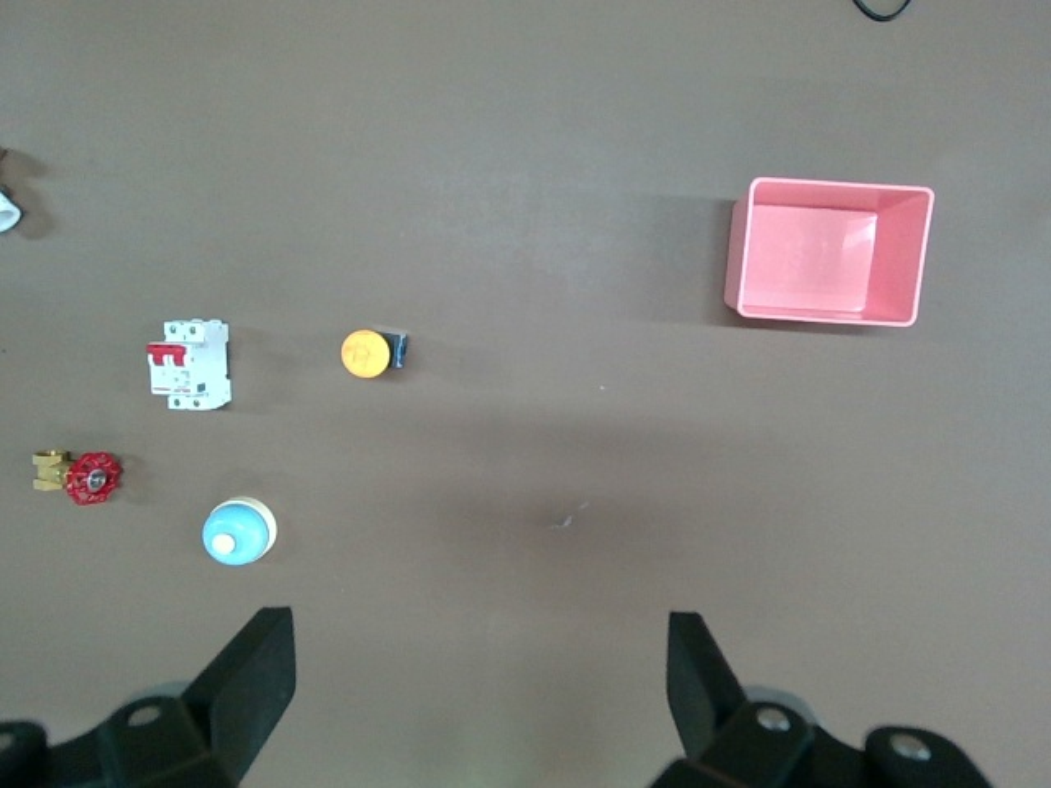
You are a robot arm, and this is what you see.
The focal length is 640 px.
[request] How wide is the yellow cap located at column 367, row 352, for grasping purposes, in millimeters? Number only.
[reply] 39
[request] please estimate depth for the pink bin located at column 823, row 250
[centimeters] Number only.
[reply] 56.8
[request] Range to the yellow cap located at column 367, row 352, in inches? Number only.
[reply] 20.3
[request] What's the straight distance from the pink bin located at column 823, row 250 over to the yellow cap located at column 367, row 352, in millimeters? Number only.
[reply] 411
